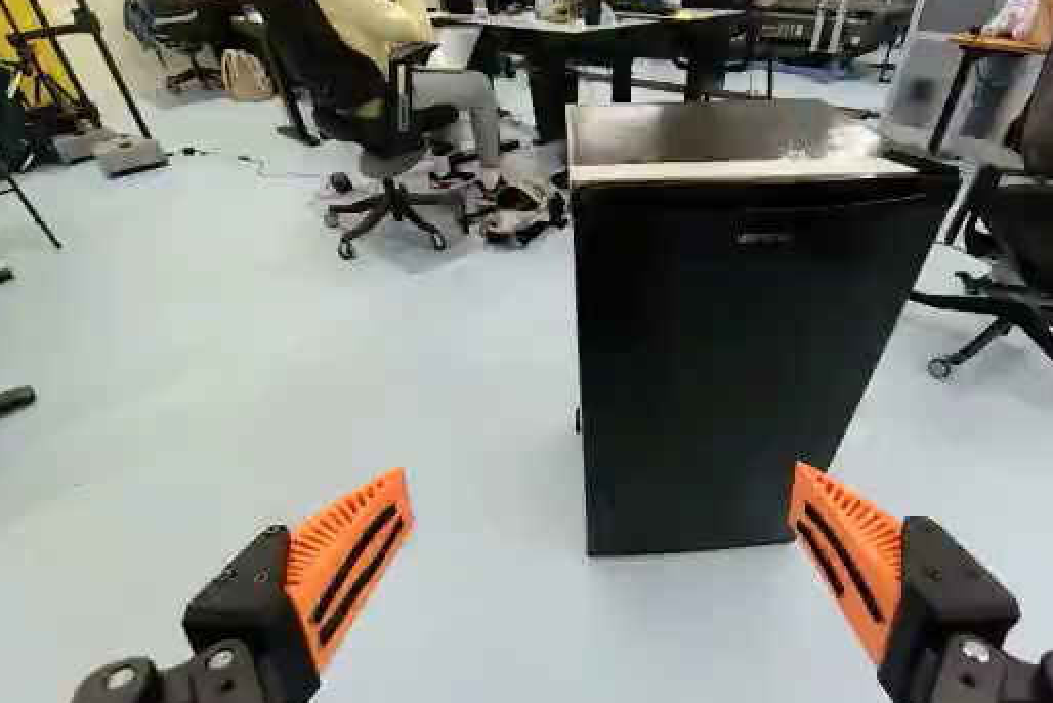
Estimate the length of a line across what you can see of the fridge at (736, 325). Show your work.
Actual size: about 45.2 cm
Endpoints: (577, 332), (896, 320)
Apparent size = sqrt((896 - 577)^2 + (332 - 320)^2) = 319 px
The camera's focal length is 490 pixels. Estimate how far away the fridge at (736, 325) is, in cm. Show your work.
Depth = focal length * actual size / apparent size = 490 * 45.2 / 319 = 69.4 cm
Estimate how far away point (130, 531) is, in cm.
111.3
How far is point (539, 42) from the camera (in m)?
1.821
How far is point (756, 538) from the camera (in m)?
1.042
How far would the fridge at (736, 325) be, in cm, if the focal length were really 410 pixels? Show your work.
Depth = focal length * actual size / apparent size = 410 * 45.2 / 319 = 58.1 cm
